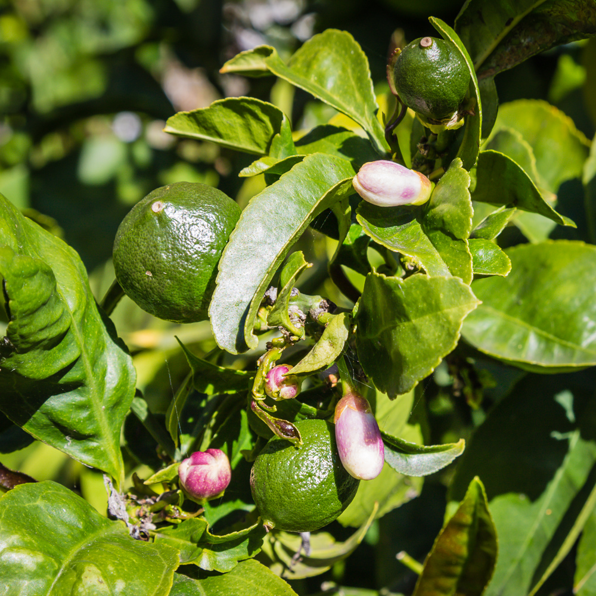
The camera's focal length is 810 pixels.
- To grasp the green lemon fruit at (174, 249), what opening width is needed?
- 3.4 cm
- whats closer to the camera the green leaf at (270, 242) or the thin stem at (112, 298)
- The green leaf
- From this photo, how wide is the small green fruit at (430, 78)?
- 1.7 cm
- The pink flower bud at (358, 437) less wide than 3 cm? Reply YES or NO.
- YES
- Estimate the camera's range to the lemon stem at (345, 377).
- 19.9 cm
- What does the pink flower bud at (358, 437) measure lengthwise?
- 2.1 cm
